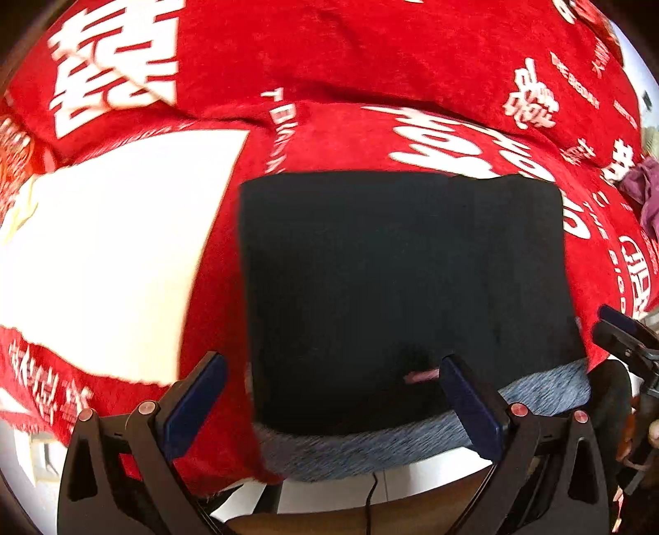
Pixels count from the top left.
Q1. Which is nearer to the camera, would you say: the black pants at 396,288 or the point at 326,135?
A1. The black pants at 396,288

Q2. distance from camera to the point at 159,104?
A2. Roughly 11.4 inches

Q3. What distance separates the point at 278,90 from the camera?
A3. Roughly 14.0 inches

Q4. which is deeper the point at 498,184 or the point at 430,370
A4. The point at 498,184

Q5. Any idea how far the black pants at 396,288 is from the point at 278,90?
A5. Roughly 17.0 inches

Q6. Now determine: the point at 543,333 or the point at 189,380, which is farther from the camera?
A6. The point at 543,333

Q7. Please compute the straight-line distance between the point at 430,370 and the point at 326,135.
A7. Roughly 12.4 inches

